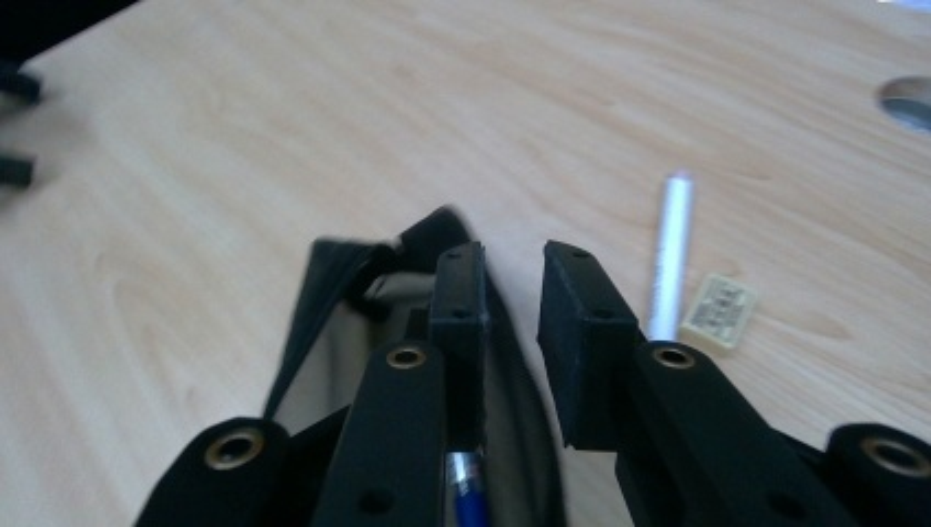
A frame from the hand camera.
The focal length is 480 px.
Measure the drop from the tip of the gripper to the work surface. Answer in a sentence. I'd estimate 11.4 centimetres.
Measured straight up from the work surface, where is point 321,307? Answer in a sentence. It's 7.0 centimetres up.
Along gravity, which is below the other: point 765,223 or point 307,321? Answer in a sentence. It's point 765,223.
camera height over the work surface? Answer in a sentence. It's 21.4 centimetres up.
